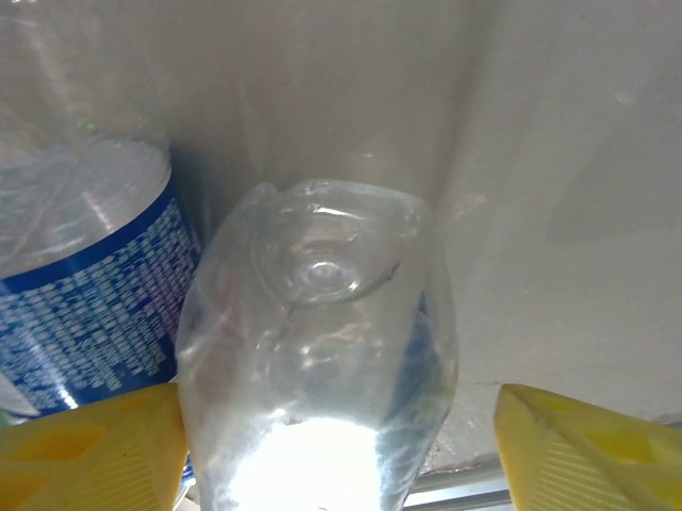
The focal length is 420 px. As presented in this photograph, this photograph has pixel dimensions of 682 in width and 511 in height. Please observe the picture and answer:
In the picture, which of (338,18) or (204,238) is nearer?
(338,18)

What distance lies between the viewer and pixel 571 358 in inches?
4.56

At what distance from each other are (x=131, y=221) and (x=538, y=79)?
8.2 centimetres

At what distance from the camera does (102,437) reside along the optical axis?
0.07 meters

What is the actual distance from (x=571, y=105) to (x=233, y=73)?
69 millimetres

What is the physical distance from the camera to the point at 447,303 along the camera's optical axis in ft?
0.37

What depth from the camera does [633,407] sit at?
0.12 meters

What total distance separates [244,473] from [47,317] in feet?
0.17

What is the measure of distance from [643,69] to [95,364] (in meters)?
0.12

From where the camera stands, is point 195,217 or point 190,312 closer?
point 190,312

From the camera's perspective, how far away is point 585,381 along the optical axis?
120 millimetres

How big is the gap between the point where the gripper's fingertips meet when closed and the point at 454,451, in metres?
0.09

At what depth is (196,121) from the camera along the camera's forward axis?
0.10 metres

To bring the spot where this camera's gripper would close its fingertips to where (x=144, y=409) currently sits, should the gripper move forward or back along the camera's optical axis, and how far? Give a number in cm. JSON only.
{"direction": "back", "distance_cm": 1.7}

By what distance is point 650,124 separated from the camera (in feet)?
0.26

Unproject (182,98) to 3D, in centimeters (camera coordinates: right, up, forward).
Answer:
(-3.6, 3.7, 9.7)

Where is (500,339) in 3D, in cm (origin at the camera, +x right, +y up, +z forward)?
(4.5, -2.4, 11.8)

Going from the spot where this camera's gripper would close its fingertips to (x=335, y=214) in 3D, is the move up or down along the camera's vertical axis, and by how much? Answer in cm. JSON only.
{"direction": "up", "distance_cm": 4.4}

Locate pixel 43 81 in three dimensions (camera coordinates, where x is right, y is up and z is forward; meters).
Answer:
(-0.074, 0.043, 0.103)

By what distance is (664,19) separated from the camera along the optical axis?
0.07 meters

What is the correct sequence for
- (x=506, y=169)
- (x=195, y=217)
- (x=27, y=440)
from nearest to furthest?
(x=27, y=440) → (x=506, y=169) → (x=195, y=217)

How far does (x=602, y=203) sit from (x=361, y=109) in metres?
0.06

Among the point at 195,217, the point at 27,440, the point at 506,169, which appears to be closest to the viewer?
the point at 27,440

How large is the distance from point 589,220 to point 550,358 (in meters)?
0.04

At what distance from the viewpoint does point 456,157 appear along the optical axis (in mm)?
90

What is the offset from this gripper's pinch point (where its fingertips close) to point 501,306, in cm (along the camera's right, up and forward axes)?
(4.2, 2.0, 1.7)
